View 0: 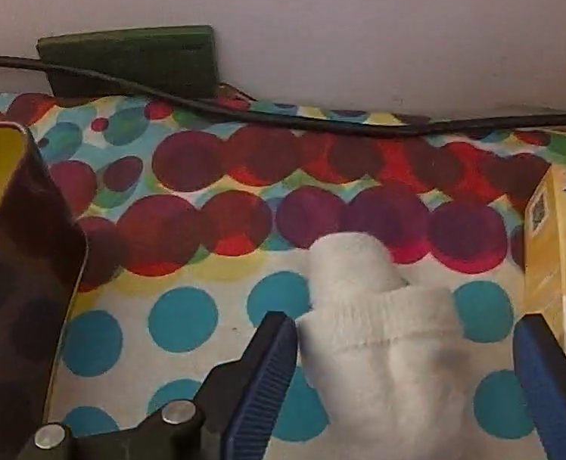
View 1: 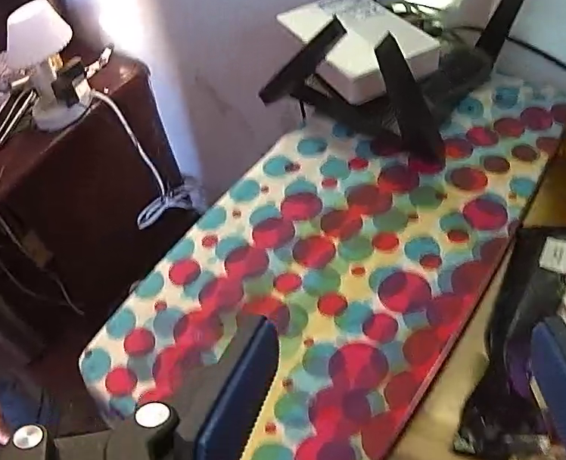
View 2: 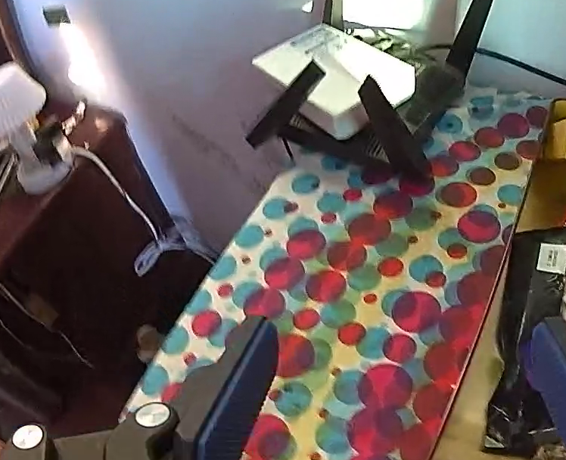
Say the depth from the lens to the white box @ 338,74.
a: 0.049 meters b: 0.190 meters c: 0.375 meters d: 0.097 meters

c

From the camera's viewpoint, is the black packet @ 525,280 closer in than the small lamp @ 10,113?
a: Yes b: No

a

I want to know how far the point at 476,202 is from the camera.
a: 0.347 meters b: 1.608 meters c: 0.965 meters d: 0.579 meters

a

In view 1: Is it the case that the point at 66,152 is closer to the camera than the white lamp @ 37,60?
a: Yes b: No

b

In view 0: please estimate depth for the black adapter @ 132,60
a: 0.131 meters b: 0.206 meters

b

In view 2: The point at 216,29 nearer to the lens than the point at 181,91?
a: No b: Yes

b

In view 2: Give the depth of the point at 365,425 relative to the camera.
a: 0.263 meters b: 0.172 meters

a

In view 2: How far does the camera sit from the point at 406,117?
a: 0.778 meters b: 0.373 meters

b

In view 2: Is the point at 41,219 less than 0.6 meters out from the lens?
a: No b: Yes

a

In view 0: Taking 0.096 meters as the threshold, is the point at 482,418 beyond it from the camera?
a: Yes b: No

a

